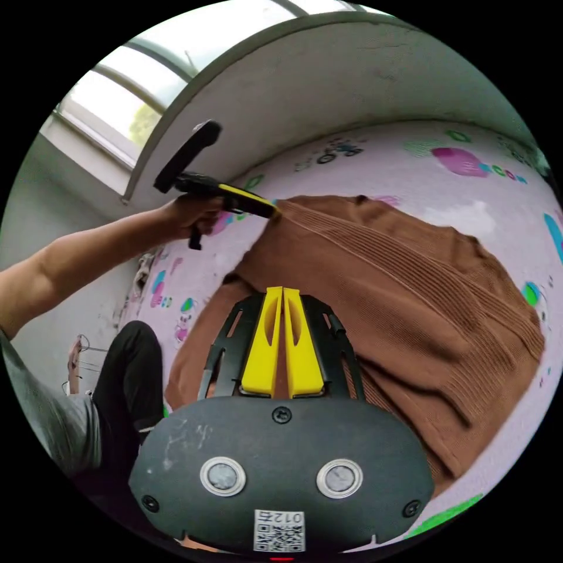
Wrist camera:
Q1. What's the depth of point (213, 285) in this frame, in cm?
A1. 40.6 centimeters

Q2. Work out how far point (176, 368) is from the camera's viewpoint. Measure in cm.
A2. 35.1 centimeters

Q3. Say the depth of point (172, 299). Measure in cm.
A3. 52.7 centimeters

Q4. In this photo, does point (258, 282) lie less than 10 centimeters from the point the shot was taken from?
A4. no

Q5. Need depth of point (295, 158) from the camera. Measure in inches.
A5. 18.4 inches

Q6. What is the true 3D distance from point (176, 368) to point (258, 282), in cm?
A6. 33.0 centimeters

